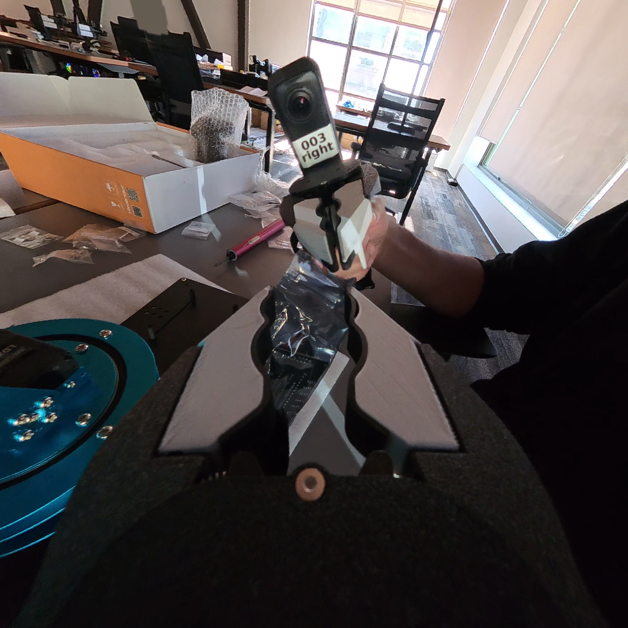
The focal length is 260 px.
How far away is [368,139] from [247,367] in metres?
2.365

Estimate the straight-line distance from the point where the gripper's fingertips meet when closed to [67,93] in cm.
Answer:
101.2

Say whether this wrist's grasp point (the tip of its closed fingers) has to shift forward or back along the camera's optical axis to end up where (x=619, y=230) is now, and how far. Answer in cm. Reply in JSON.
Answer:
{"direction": "forward", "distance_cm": 12.3}

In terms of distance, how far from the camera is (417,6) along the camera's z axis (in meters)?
4.317

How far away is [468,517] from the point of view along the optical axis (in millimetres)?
47

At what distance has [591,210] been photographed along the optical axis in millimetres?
1747

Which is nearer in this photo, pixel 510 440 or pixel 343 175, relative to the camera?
pixel 510 440

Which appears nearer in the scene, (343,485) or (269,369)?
(343,485)

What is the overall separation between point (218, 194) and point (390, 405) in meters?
0.568

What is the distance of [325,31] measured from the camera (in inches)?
187.45

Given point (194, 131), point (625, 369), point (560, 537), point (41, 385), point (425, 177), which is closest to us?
point (560, 537)

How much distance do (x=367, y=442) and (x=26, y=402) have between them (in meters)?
0.140

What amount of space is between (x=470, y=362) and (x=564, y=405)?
1272 millimetres

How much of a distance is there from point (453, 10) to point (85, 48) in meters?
5.217

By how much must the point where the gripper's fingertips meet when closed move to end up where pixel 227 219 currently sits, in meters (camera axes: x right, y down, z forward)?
(-0.169, -0.170, 0.360)

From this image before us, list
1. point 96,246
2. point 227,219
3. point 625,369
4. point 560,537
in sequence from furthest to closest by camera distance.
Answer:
point 227,219
point 96,246
point 625,369
point 560,537

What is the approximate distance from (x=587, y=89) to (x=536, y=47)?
187.9 centimetres

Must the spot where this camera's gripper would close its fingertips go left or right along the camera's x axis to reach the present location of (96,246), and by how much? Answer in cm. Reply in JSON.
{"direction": "left", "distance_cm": 29.8}

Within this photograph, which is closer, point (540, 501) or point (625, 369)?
point (540, 501)

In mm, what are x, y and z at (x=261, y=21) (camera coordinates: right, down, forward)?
(-961, -5348, 4822)

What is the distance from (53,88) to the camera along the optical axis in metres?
0.677

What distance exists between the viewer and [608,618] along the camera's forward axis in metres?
0.172

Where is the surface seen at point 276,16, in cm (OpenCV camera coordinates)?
(-67.9, -534.6, 473.5)

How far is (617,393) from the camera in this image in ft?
0.663

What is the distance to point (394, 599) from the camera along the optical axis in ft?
0.127

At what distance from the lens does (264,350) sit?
0.101 m

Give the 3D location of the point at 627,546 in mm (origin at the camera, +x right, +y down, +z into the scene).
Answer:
(205, 152, 172)
